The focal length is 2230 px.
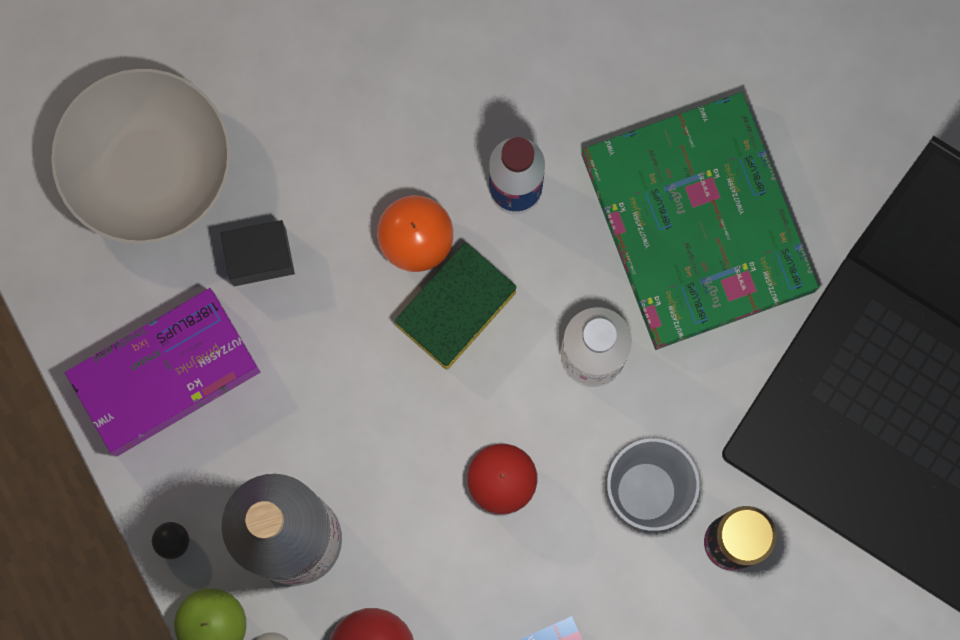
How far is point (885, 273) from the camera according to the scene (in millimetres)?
2147

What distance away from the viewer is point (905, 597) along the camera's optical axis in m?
2.123

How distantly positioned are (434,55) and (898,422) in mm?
575

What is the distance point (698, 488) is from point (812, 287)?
0.785ft

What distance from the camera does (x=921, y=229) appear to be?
81.51 inches

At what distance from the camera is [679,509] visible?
208.0 cm

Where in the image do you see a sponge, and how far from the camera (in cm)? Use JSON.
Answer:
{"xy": [456, 306], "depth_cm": 213.1}

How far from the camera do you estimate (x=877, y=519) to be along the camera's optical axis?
2122 millimetres

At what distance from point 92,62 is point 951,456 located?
919mm

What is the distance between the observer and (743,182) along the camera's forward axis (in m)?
2.153

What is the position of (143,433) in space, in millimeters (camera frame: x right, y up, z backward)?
(-317, -107, -2108)

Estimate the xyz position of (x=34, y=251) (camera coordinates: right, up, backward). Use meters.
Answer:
(-0.434, 0.067, -2.176)

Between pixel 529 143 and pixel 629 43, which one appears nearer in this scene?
pixel 529 143

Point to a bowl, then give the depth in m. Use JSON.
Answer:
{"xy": [140, 156], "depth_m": 2.185}

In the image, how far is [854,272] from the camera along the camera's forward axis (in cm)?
215.8

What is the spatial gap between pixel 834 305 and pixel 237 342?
574 mm

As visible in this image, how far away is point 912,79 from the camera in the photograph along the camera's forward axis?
2198 millimetres
